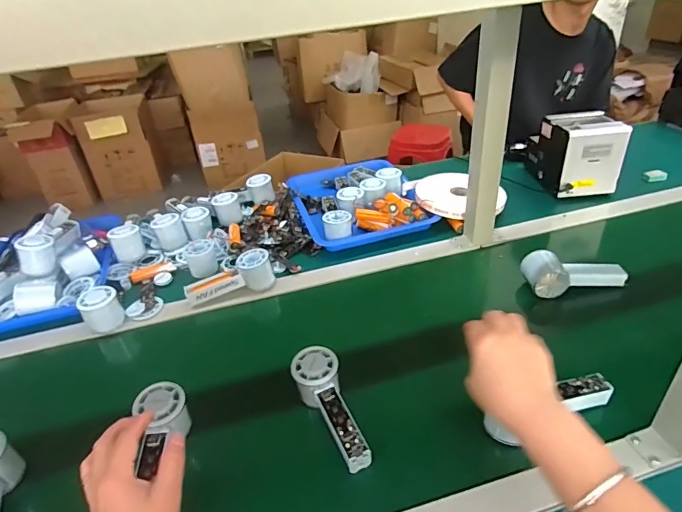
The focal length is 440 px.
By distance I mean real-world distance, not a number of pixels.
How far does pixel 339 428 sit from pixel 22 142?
8.599 ft

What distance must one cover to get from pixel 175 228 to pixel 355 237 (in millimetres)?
349

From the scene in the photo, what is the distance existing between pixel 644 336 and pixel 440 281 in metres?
0.312

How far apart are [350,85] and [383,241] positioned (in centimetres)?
208.5

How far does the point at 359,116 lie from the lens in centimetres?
261.9

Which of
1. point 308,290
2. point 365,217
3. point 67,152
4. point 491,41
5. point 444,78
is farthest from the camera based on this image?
point 67,152

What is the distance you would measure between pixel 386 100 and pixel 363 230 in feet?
6.286

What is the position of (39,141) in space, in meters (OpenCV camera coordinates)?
(-1.615, -0.615, 2.363)

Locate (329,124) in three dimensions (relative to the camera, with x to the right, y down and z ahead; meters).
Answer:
(-0.076, -0.839, 2.815)

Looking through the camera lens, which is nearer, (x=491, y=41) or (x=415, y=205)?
(x=491, y=41)

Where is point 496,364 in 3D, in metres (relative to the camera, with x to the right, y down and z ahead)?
(0.141, 0.099, 0.401)

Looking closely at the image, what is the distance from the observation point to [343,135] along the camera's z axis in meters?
2.669

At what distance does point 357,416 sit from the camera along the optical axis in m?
0.569

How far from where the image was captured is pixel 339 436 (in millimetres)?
484

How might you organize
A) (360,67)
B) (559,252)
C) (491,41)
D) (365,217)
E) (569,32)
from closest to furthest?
(491,41) < (365,217) < (559,252) < (569,32) < (360,67)

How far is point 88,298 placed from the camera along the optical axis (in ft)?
2.203

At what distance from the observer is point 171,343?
764mm

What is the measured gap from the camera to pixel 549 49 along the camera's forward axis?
4.130 ft

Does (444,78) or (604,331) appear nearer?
(604,331)

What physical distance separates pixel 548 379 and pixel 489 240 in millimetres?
444

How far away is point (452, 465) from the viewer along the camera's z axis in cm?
53.1

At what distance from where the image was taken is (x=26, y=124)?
2309 mm

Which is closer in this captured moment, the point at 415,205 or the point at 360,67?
the point at 415,205
